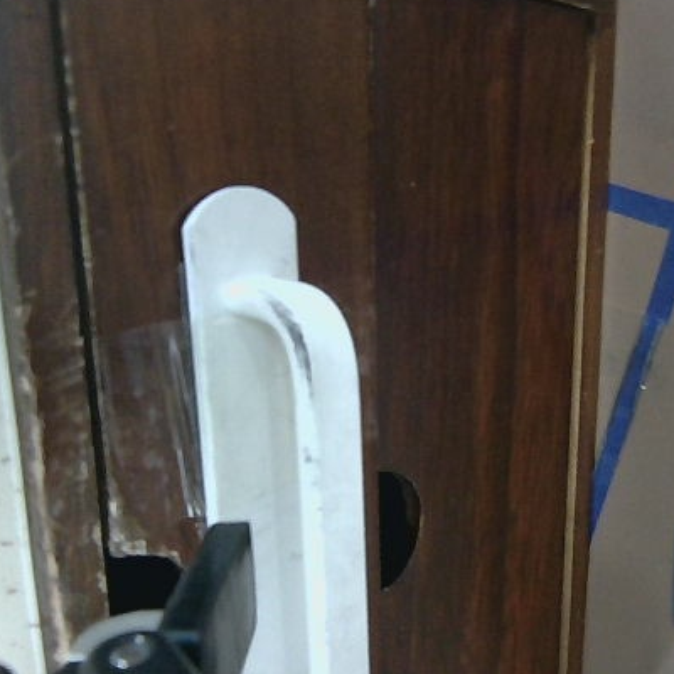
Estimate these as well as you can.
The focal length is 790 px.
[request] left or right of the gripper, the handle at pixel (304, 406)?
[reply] left
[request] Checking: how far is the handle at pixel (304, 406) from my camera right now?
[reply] 16.2 cm
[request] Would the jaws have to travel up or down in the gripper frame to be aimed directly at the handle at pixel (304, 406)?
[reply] up
